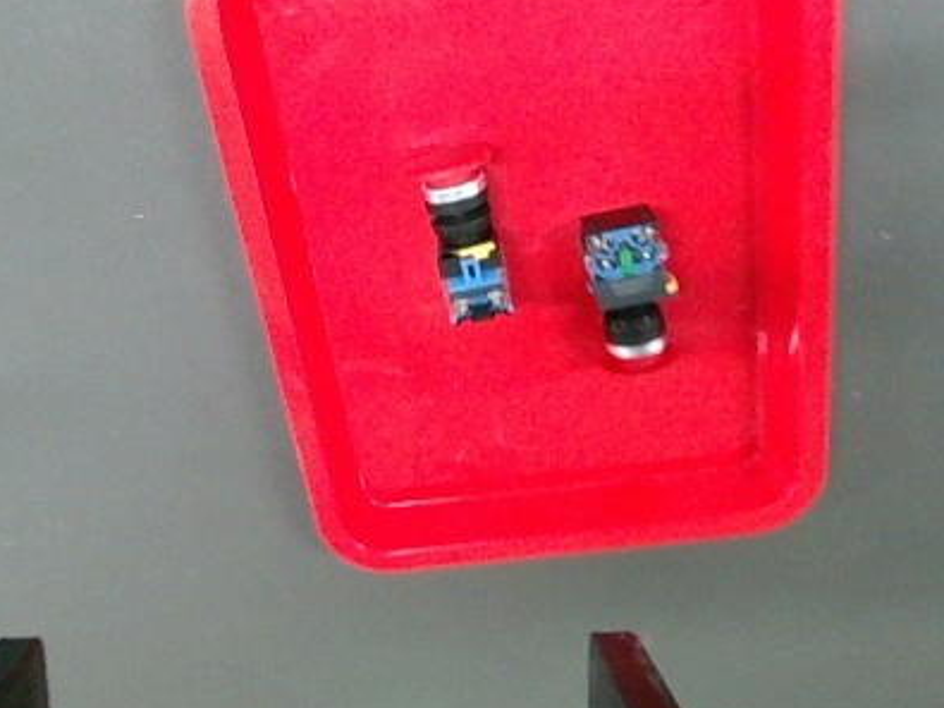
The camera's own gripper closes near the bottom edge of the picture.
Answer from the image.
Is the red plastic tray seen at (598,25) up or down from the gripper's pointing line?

Up.

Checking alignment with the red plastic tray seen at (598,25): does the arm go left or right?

Right.

